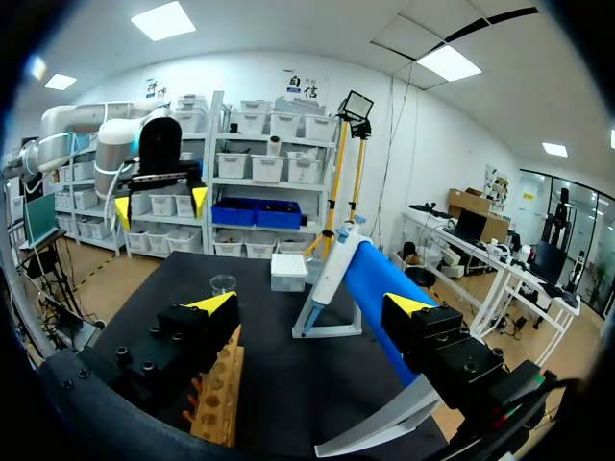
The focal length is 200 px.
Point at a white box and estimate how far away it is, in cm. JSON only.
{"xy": [289, 272], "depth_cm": 57.3}
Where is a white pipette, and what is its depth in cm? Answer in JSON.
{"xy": [332, 262], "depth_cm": 28.6}
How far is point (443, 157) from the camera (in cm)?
254.9
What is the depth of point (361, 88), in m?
2.111
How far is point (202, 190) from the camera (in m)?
0.226
